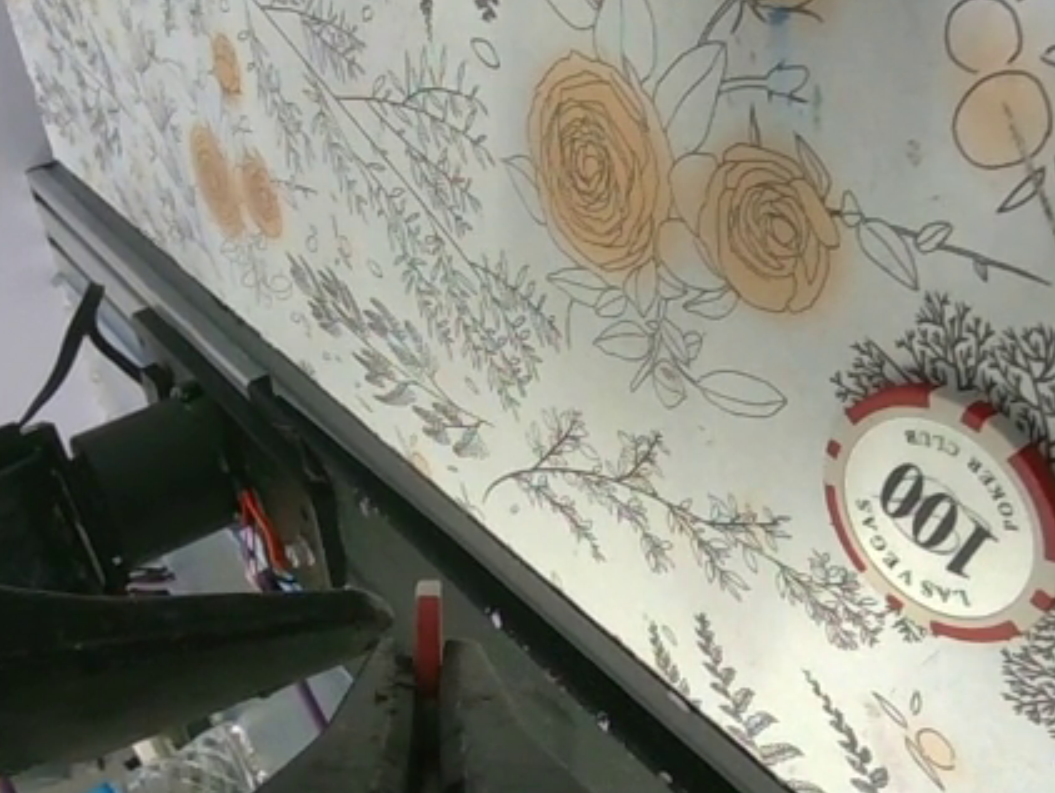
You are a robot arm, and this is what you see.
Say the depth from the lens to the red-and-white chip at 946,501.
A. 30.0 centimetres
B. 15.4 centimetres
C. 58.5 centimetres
B. 15.4 centimetres

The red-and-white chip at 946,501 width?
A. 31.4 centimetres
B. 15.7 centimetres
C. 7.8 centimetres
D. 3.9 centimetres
D. 3.9 centimetres

